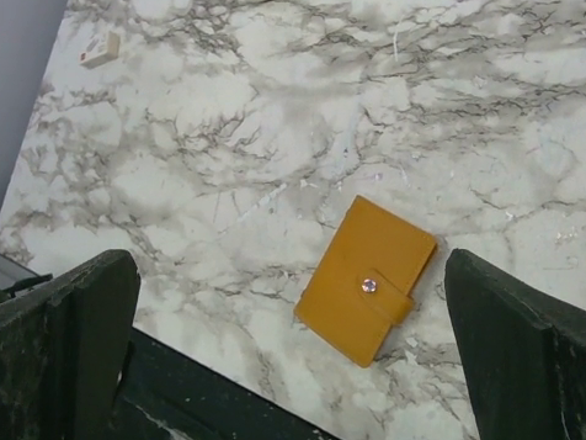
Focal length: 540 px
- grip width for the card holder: 77 millimetres.
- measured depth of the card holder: 381 millimetres.
